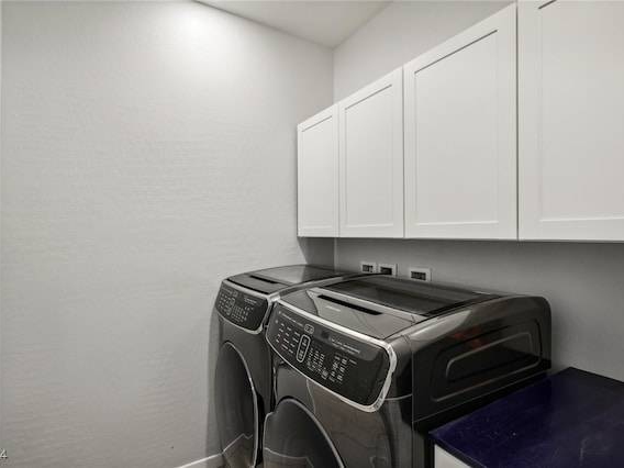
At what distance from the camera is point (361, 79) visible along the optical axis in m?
2.11

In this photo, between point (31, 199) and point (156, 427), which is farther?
point (156, 427)

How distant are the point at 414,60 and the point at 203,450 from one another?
2.27 m

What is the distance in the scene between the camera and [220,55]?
1.88m

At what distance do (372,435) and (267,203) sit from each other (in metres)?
1.49

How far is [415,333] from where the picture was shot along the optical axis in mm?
857

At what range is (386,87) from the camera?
146 centimetres

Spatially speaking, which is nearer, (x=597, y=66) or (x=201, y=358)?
(x=597, y=66)

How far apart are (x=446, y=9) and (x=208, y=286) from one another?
6.26 ft

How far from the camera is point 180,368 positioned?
5.75ft

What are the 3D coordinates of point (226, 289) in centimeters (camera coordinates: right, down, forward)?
(-47, 30, 173)

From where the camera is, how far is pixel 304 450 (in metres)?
1.04

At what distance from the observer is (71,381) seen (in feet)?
4.82

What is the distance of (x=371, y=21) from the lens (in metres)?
2.03

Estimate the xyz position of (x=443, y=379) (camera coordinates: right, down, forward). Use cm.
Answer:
(35, 39, 88)

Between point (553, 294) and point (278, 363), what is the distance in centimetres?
105

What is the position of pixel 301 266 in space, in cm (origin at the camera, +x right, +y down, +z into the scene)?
(-7, 21, 205)

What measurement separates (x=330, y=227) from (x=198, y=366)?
1100 mm

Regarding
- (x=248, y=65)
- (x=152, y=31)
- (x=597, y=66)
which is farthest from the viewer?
(x=248, y=65)

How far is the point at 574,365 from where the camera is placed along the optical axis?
1180 millimetres

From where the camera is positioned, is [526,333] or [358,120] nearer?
[526,333]

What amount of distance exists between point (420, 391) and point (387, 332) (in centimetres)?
16

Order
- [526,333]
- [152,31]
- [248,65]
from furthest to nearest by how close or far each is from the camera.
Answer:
[248,65]
[152,31]
[526,333]
